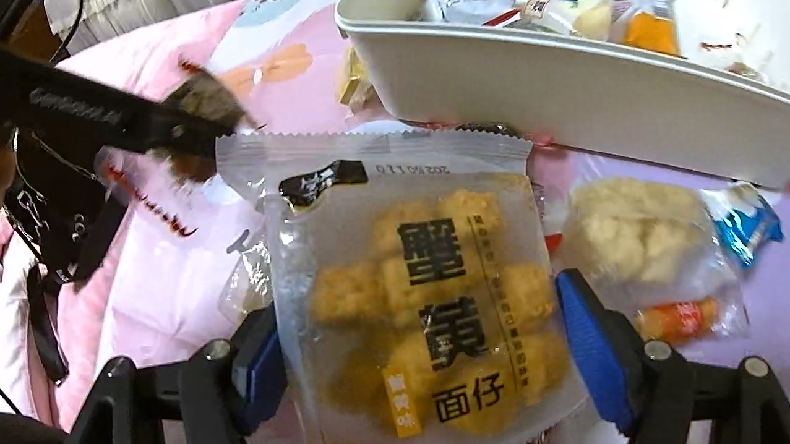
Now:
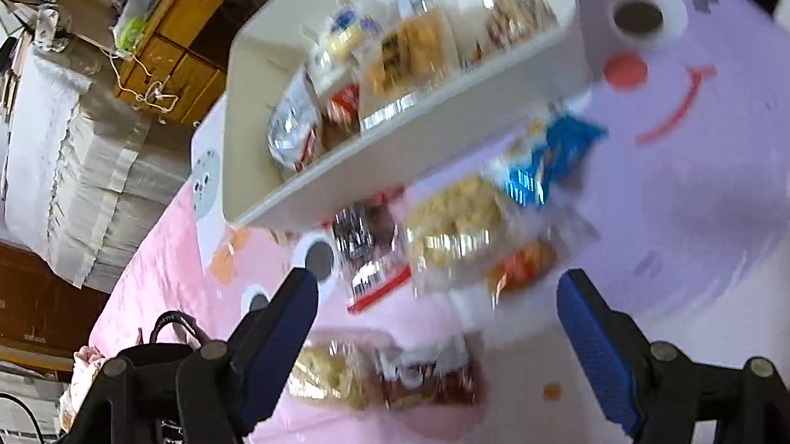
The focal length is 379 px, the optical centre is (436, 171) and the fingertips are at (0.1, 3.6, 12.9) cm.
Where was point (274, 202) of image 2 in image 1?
[431, 31]
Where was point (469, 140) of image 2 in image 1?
[662, 158]
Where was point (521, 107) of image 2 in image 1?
[728, 165]
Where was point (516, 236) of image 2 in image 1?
[702, 284]
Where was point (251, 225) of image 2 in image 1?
[357, 43]
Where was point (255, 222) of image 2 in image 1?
[373, 39]
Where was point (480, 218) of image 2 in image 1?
[680, 240]
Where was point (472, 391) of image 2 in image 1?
out of view
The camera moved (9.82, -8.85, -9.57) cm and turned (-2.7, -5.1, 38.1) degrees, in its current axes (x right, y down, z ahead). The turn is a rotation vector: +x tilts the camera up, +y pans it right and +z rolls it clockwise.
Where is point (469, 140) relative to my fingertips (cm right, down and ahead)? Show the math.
Same point in image 1: (662, 158)
Lens distortion: too large to triangulate
Depth: about 26.9 cm
Right of the camera = (x - centre x) * depth / focal length = (469 - 436) * 26.9 / 379 = 2.3 cm
Down from the camera = (y - centre y) * depth / focal length = (140 - 171) * 26.9 / 379 = -2.2 cm
From the fingertips = (right, down, depth) - fingertips = (2.3, -2.2, 26.9) - (0.1, 3.6, 12.9) = (2.2, -5.8, 14.0) cm
Between the fingers? no
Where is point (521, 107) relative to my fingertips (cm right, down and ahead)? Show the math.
Same point in image 1: (728, 165)
Lens distortion: too large to triangulate
Depth: about 24.8 cm
Right of the camera: about 5.7 cm
Down from the camera: about -4.3 cm
From the fingertips = (right, down, depth) - fingertips = (5.7, -4.3, 24.8) - (0.1, 3.6, 12.9) = (5.6, -7.9, 11.9) cm
Between the fingers? no
